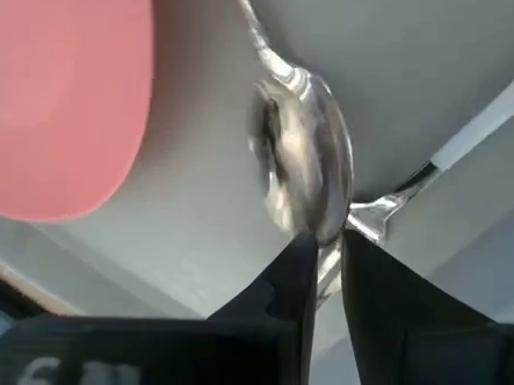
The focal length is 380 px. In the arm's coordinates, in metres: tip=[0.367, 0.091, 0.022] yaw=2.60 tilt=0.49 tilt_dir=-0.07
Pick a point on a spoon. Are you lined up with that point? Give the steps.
Spoon: at (301, 153)
Where the gripper would land: (347, 212)
Offset right in the image ≈ -0.015 m
Offset up in the image ≈ 0.020 m
Image right, in the arm's axes = (cos(yaw), sin(yaw)) = (cos(2.60), sin(2.60)) = (-0.857, 0.516)
Image up, in the arm's axes = (-sin(yaw), cos(yaw)) = (-0.516, -0.857)
Move = offset right × image right + offset up × image up = -0.015 × (-0.857, 0.516) + 0.020 × (-0.516, -0.857) = (0.003, -0.025) m
Goal = tip + move = (0.367, 0.091) + (0.003, -0.025) = (0.370, 0.066) m
Distance to move = √(0.003² + (-0.025)²) = 0.025 m
Lined up (within 0.02 m)? 0.025 ≥ 0.02, so no
